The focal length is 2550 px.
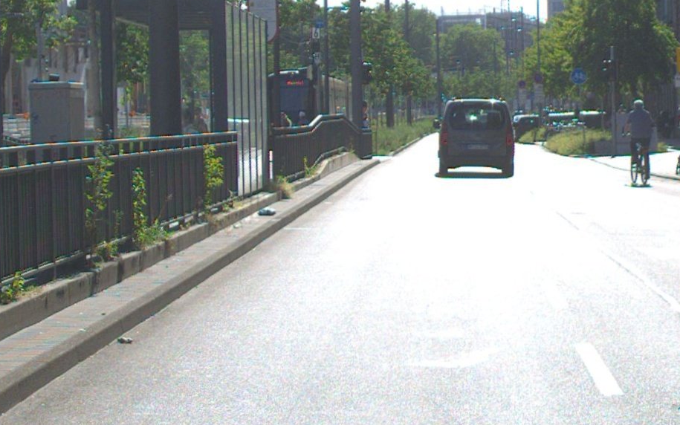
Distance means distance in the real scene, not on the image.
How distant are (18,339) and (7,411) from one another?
306cm

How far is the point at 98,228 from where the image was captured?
19212mm

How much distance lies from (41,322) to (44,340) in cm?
53

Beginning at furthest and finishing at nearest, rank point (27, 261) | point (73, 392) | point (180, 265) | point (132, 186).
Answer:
point (180, 265), point (132, 186), point (27, 261), point (73, 392)

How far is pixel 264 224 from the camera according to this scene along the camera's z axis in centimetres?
3043

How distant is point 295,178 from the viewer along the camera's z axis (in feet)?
132

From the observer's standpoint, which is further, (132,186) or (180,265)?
(180,265)

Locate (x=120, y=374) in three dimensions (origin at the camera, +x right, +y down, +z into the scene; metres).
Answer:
(-1.25, 0.91, 14.61)

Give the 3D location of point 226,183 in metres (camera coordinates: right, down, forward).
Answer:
(-1.28, -0.32, 28.78)

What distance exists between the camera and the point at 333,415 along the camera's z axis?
12.8 metres

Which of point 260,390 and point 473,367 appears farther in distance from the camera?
point 473,367

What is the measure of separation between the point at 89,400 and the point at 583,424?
2629 millimetres

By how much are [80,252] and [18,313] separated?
2.85 metres

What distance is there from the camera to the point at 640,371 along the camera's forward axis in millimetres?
15081

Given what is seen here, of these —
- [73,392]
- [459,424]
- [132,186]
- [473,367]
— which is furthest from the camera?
[132,186]

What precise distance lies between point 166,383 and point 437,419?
2.18m

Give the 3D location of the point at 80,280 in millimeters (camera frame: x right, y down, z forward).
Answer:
(-1841, 477, 18188)

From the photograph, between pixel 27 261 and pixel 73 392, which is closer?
pixel 73 392

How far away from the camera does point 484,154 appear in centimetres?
5922

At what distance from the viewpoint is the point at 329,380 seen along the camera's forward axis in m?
14.5

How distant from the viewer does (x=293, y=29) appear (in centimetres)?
4286

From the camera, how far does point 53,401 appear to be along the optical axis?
13293mm

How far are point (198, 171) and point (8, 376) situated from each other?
486 inches
